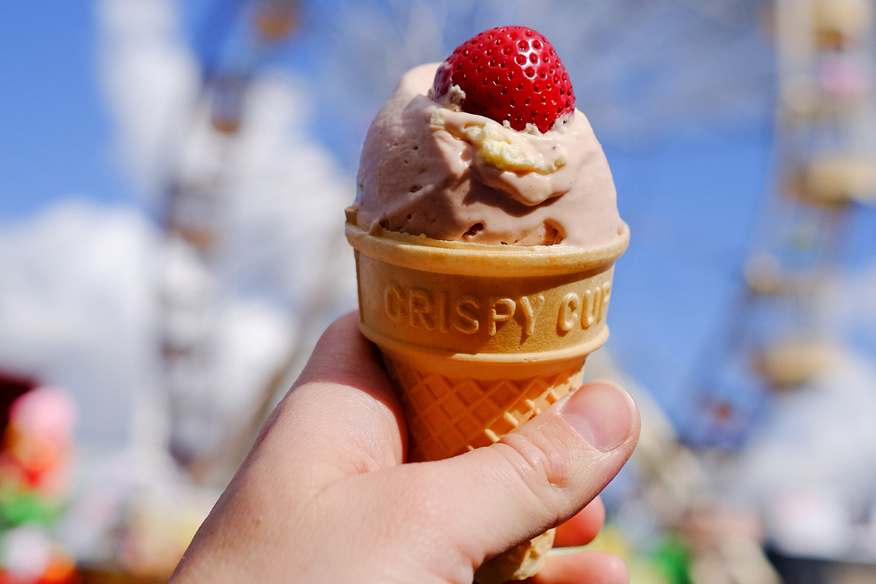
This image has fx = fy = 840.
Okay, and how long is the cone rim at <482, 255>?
About 0.056 m

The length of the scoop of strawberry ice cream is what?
About 0.055 m

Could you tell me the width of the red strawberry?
About 0.029 m

